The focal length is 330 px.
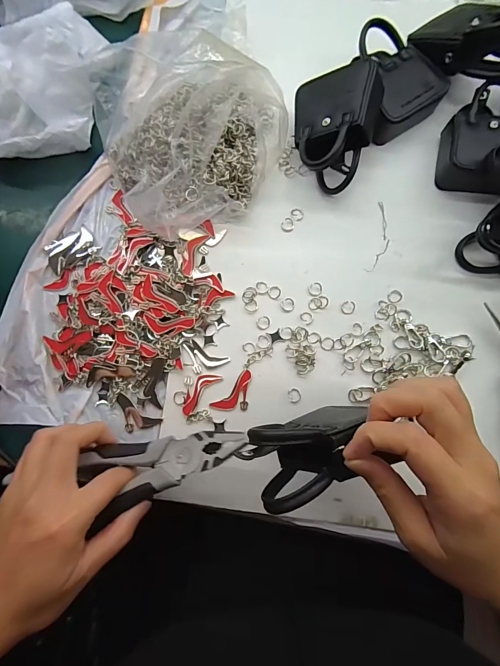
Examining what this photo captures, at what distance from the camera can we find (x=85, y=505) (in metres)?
0.23

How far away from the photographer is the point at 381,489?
7.54 inches

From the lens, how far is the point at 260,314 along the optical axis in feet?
1.05

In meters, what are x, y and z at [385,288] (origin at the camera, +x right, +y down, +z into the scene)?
(0.130, -0.043, 0.323)

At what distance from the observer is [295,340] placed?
1.031ft

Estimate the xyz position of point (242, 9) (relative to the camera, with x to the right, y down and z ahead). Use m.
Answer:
(-0.008, -0.332, 0.343)

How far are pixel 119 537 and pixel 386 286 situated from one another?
12.10 inches

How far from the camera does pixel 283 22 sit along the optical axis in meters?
0.39

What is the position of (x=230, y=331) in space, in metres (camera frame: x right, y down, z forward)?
(-0.019, -0.001, 0.319)

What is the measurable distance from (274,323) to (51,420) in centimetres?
21.6

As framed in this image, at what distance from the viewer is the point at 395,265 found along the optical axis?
0.33 meters

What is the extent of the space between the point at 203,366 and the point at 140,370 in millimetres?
59

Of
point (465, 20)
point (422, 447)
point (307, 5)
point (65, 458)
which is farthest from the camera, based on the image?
point (307, 5)

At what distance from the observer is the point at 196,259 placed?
32.7cm

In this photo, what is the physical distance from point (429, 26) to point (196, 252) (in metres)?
0.32

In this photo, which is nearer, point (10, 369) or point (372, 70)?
point (372, 70)

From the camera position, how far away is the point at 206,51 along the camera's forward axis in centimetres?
29.0

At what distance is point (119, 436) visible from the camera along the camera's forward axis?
30.4 cm

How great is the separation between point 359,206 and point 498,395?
0.726 ft

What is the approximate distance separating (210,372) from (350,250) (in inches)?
7.15

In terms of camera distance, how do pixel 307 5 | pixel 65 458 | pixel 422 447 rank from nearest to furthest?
pixel 422 447
pixel 65 458
pixel 307 5

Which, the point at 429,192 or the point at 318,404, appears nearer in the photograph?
the point at 318,404

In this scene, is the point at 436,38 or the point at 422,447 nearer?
the point at 422,447
